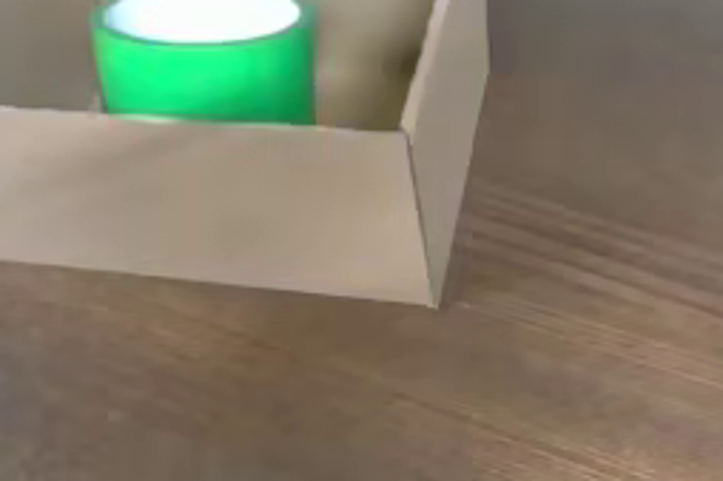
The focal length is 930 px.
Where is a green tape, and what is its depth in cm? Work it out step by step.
Location: (203, 46)
Edges: (94, 47), (313, 56)
Apparent span = √((313 - 94)² + (56 - 47)²) = 219 px
Actual span ≈ 8.2 cm
Depth = focal length · actual span / apparent span = 930 · 8.2 / 219 = 34.8 cm
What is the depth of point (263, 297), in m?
0.370
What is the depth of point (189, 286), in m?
0.376
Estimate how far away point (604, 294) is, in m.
0.361
